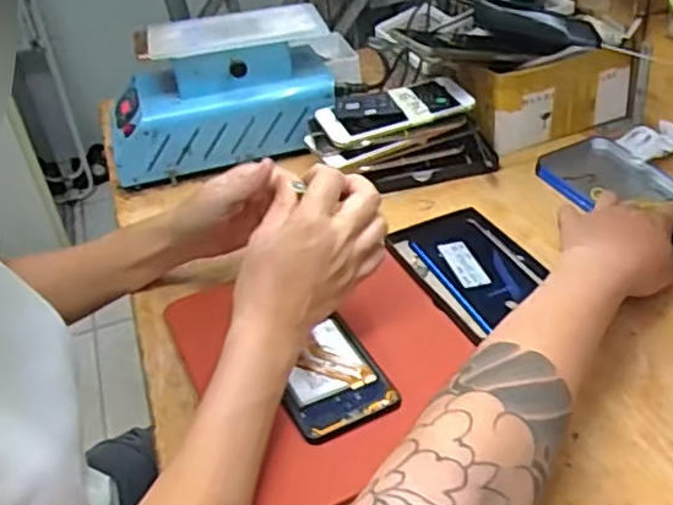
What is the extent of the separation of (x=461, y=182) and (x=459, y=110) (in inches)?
2.82

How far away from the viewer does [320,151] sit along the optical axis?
704 mm

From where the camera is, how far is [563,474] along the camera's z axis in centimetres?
45.2

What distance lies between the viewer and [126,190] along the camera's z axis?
755 millimetres

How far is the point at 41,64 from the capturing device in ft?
5.34

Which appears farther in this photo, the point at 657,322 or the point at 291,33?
the point at 291,33

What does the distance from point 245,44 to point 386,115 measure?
0.15 m

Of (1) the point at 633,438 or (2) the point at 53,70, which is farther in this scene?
(2) the point at 53,70

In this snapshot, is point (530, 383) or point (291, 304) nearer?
point (530, 383)

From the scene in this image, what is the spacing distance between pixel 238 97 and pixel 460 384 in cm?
46.0

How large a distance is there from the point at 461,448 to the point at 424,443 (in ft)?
0.06

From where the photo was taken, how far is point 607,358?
523mm

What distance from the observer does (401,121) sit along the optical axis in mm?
698

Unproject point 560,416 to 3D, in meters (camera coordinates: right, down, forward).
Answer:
(0.118, 0.086, 0.368)

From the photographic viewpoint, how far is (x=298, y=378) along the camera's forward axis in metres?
0.52

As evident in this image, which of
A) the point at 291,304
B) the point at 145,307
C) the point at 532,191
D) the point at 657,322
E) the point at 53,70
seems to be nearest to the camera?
the point at 291,304

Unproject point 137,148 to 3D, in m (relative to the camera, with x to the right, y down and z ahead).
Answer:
(-0.199, -0.104, 0.738)

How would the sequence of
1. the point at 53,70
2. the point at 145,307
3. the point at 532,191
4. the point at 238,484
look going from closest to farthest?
the point at 238,484 → the point at 145,307 → the point at 532,191 → the point at 53,70

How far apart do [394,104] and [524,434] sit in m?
0.44

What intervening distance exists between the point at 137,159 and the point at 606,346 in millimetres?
486

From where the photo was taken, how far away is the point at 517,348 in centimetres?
39.5

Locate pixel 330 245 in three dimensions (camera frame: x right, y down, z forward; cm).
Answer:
(-0.4, -0.5, 48.3)

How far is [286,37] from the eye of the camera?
71.9 centimetres
